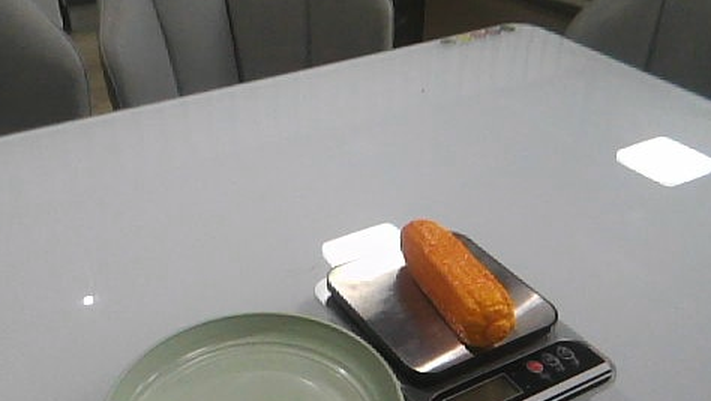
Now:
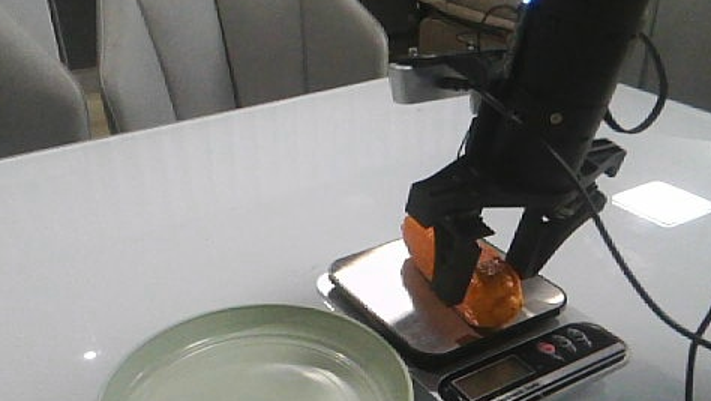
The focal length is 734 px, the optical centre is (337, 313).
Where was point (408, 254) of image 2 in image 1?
[404, 263]
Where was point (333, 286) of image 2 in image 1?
[330, 294]
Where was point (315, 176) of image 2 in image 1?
[316, 163]
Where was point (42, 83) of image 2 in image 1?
[41, 50]
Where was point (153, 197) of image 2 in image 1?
[154, 183]
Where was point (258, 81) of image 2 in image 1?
[261, 45]
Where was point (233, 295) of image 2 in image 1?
[232, 295]
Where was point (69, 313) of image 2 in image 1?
[72, 311]
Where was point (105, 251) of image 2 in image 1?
[106, 243]
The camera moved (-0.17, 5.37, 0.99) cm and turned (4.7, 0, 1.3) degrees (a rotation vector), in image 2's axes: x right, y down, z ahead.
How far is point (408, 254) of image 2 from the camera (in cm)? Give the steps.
Match in image 1: (404, 263)
Lens distortion: small
Corrected for the turn = (404, 263) rotated by (-4.7, 0, -1.3) degrees = (403, 322)
Shift in y = 322 - 254 = 68 px
Pixels from centre = 322 - 313 = 9 px
Depth = (focal length * move down - pixels from centre * move ahead) / shift = (734 * 5.37 - 9 * 0.99) / 68 = (3941.58 - 8.91) / 68 = 3932.67 / 68 = 57.8 cm
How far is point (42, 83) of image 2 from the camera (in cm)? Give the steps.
Match in image 1: (41, 50)
Lens distortion: small
Corrected for the turn = (41, 50) rotated by (-4.7, 0, -1.3) degrees = (43, 123)
Shift in y = 123 - 83 = 40 px
Pixels from centre = 123 - 313 = -190 px
Depth = (focal length * move down - pixels from centre * move ahead) / shift = (734 * 5.37 - (-190) * 0.99) / 40 = (3941.58 - (-188.1)) / 40 = 4129.68 / 40 = 103.2 cm
